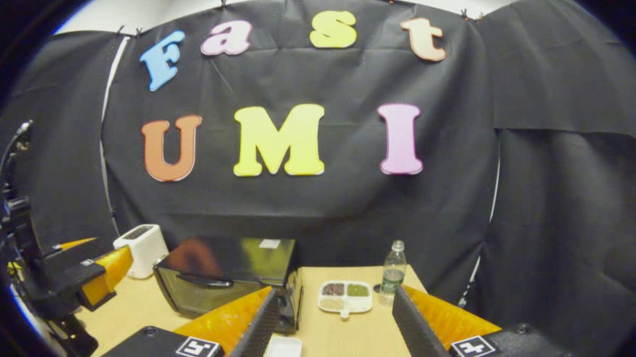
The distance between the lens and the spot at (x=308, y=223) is 85.8 cm.
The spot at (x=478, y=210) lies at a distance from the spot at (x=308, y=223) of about 70.4 cm.
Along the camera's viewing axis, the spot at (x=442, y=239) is 81.5 cm out.
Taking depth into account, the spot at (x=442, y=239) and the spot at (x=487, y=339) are 89.8 cm apart.
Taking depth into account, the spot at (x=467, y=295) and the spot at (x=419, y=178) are 73.2 cm apart.
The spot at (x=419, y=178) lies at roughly 81.6 cm from the camera.
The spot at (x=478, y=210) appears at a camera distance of 79.8 cm.
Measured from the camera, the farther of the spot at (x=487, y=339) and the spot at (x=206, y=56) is the spot at (x=206, y=56).
